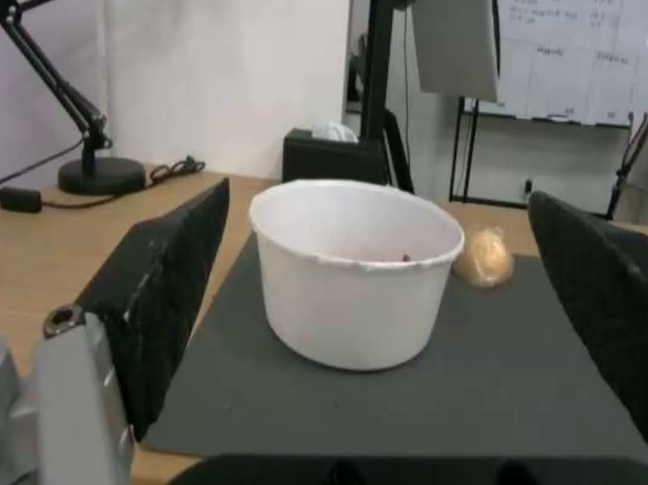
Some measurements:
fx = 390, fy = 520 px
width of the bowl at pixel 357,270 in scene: 7 inches
